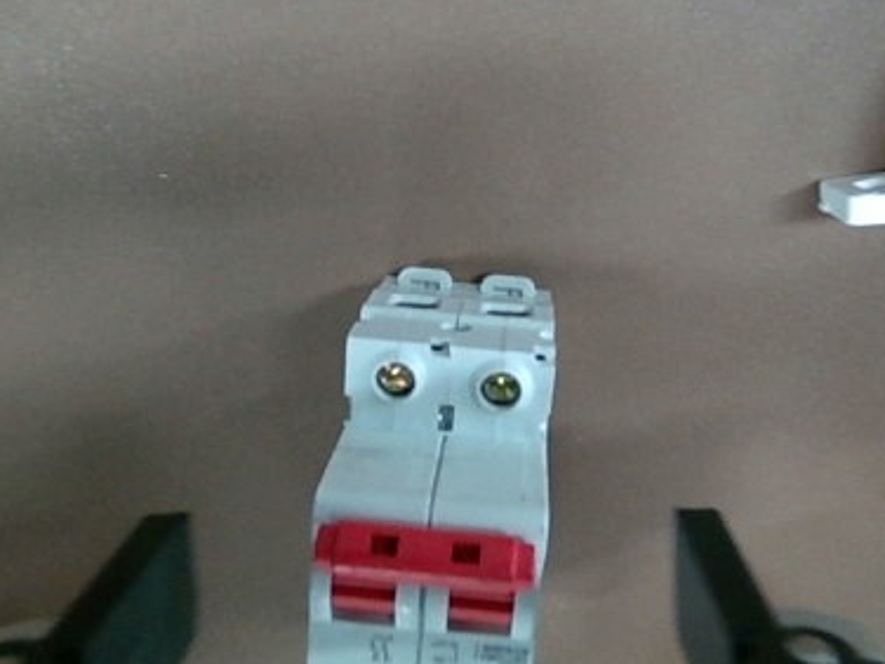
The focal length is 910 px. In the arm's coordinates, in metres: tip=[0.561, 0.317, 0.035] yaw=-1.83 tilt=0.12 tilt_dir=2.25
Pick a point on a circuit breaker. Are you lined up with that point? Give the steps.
Circuit breaker: pixel (431, 505)
Where the gripper would land: (432, 535)
Offset right in the picture ≈ 0.003 m
Offset up in the picture ≈ 0.020 m
Picture right, in the arm's axes = (cos(yaw), sin(yaw)) = (cos(-1.83), sin(-1.83)) = (-0.256, -0.967)
Picture up, in the arm's axes = (-sin(yaw), cos(yaw)) = (0.967, -0.256)
Move = offset right * picture right + offset up * picture up = 0.003 * (-0.256, -0.967) + 0.020 * (0.967, -0.256) = (0.019, -0.008) m
Target = tip + move = (0.561, 0.317) + (0.019, -0.008) = (0.580, 0.309) m
Distance to move = sqrt(0.019^2 + (-0.008)^2) = 0.021 m
Lined up (within 0.02 m)? 0.021 >= 0.02, so no
